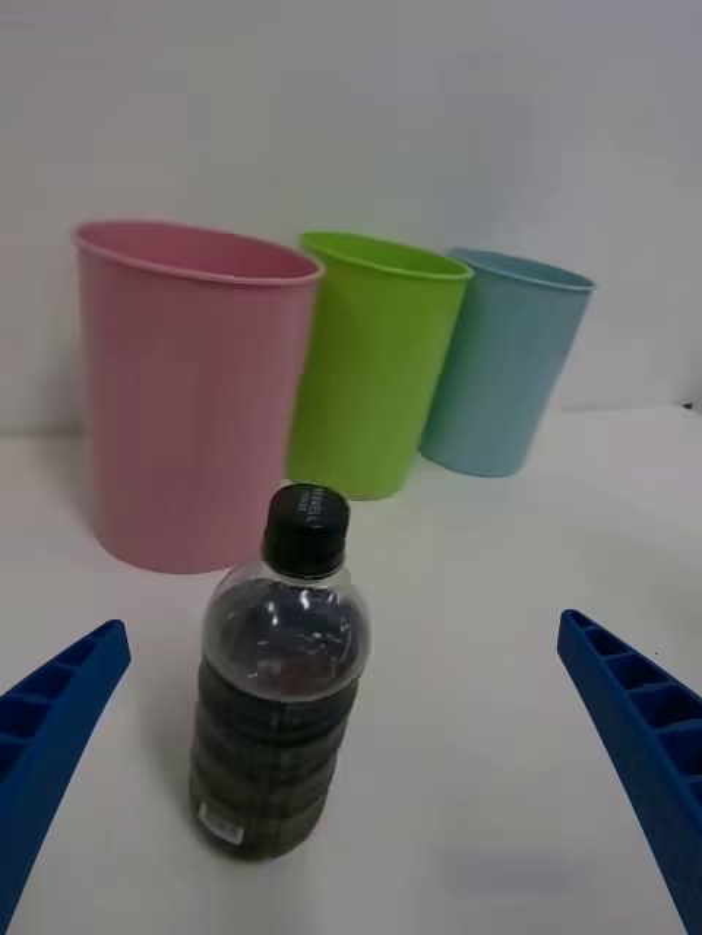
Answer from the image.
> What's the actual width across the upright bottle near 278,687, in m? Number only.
0.064
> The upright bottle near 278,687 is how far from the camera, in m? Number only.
0.209
